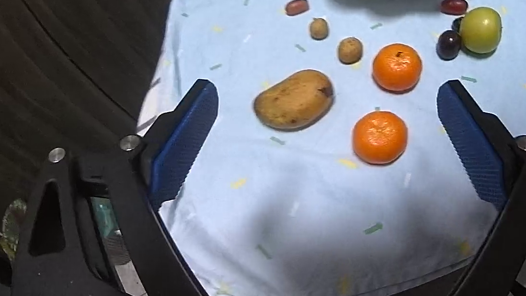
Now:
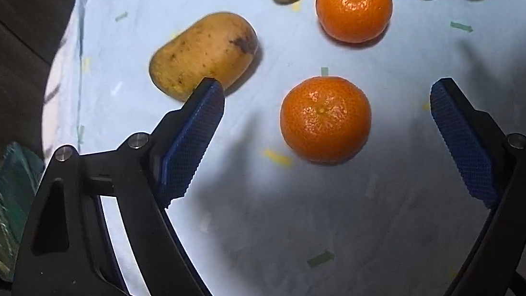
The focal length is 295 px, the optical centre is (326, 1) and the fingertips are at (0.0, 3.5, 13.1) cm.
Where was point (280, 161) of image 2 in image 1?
[348, 165]
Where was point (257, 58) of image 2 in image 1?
[333, 100]
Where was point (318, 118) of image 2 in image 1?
[377, 134]
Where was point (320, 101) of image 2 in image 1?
[379, 125]
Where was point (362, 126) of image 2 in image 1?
[403, 140]
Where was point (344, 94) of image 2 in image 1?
[393, 120]
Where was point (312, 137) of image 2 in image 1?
[372, 146]
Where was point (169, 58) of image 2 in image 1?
[273, 99]
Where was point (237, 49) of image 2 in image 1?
[323, 94]
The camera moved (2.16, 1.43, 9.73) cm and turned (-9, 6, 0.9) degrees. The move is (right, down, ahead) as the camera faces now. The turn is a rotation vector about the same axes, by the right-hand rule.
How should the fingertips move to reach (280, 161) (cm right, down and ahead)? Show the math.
In image 1: (348, 165)
Lens distortion: too large to triangulate
Depth by eye ≈ 14.2 cm
Right of the camera ≈ -2.5 cm
Down from the camera ≈ 8.7 cm
Offset = (right, down, depth) - fingertips = (-2.5, 8.7, 14.2) - (0.0, 3.5, 13.1) = (-2.5, 5.2, 1.1) cm
Would closing now pinch that exact spot? no
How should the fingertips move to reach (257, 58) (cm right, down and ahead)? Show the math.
In image 1: (333, 100)
Lens distortion: small
Without the rotation = (333, 100) rotated by (9, -6, -0.9) degrees = (303, 51)
Parallax in x = 303 - 257 = 46 px
Pixels from centre = 303 - 326 = -23 px
Depth = (focal length * move right - pixels from centre * move ahead) / parallax = (295 * 2.16 - (-23) * 9.73) / 46 = (637.2 - (-223.79)) / 46 = 860.99 / 46 = 18.7 cm
Right of the camera = (x - centre x) * depth / focal length = (257 - 326) * 18.7 / 295 = -4.4 cm
Down from the camera = (y - centre y) * depth / focal length = (58 - 1) * 18.7 / 295 = 3.6 cm
Offset = (right, down, depth) - fingertips = (-4.4, 3.6, 18.7) - (0.0, 3.5, 13.1) = (-4.4, 0.1, 5.6) cm
Would closing now pinch that exact spot? no
